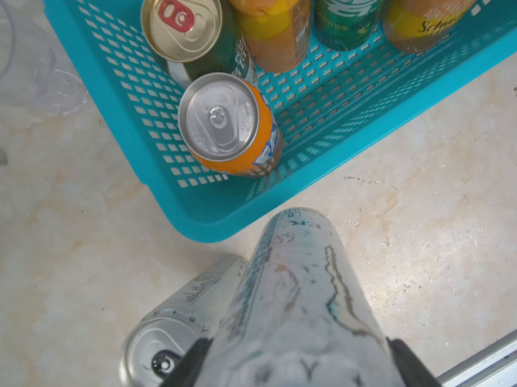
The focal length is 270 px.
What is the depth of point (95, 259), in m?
0.301
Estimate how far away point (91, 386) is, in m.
0.305
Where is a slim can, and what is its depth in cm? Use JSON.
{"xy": [188, 316], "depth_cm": 16.2}
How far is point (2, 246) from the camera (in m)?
0.305
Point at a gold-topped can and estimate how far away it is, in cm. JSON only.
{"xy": [193, 35], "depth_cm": 17.7}
